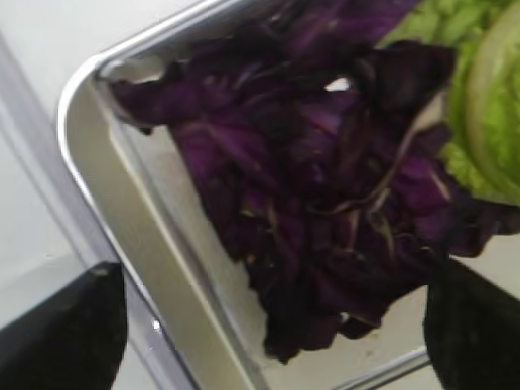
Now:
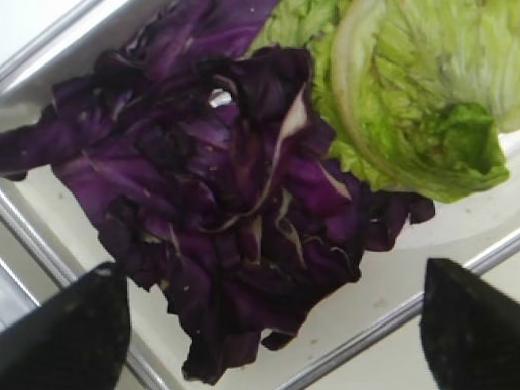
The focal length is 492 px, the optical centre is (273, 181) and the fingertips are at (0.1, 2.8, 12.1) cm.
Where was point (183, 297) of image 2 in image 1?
[266, 274]
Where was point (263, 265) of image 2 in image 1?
[351, 254]
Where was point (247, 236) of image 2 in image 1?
[344, 223]
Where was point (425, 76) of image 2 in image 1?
out of view
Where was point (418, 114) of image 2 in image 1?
out of view
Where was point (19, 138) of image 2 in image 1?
[152, 92]
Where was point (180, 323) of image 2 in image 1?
[259, 300]
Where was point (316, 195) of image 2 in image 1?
[417, 192]
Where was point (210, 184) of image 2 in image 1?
[322, 167]
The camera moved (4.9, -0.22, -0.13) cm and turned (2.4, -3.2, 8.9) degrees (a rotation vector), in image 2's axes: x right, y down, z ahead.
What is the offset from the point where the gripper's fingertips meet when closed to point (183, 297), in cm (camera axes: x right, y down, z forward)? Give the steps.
In image 1: (266, 274)
Lens distortion: small
With the camera's turn undone = (266, 274) rotated by (-2.4, 3.2, -8.9) degrees = (310, 293)
Shift in x = 310 - 183 = 127 px
Pixels from centre = 310 - 273 = 37 px
Depth = (focal length × move right - pixels from centre × move ahead) / shift = (492 × 4.9 - 37 × (-0.13)) / 127 = (2410.8 - (-4.81)) / 127 = 2415.61 / 127 = 19.0 cm
Right of the camera = (x - centre x) × depth / focal length = (183 - 273) × 19.0 / 492 = -3.5 cm
Down from the camera = (y - centre y) × depth / focal length = (297 - 181) × 19.0 / 492 = 4.5 cm
Offset = (right, down, depth) - fingertips = (-3.5, 4.5, 19.0) - (0.1, 2.8, 12.1) = (-3.6, 1.7, 6.9) cm
Between the fingers? no
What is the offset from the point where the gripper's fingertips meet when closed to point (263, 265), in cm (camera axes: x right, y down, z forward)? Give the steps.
In image 1: (351, 254)
Lens distortion: small
With the camera's turn undone = (351, 254) rotated by (-2.4, 3.2, -8.9) degrees = (392, 261)
Shift in x = 392 - 263 = 129 px
Pixels from centre = 392 - 273 = 119 px
Depth = (focal length × move right - pixels from centre × move ahead) / shift = (492 × 4.9 - 119 × (-0.13)) / 129 = (2410.8 - (-15.47)) / 129 = 2426.27 / 129 = 18.8 cm
Right of the camera = (x - centre x) × depth / focal length = (263 - 273) × 18.8 / 492 = -0.4 cm
Down from the camera = (y - centre y) × depth / focal length = (265 - 181) × 18.8 / 492 = 3.2 cm
Offset = (right, down, depth) - fingertips = (-0.4, 3.2, 18.8) - (0.1, 2.8, 12.1) = (-0.5, 0.4, 6.7) cm
Between the fingers? no
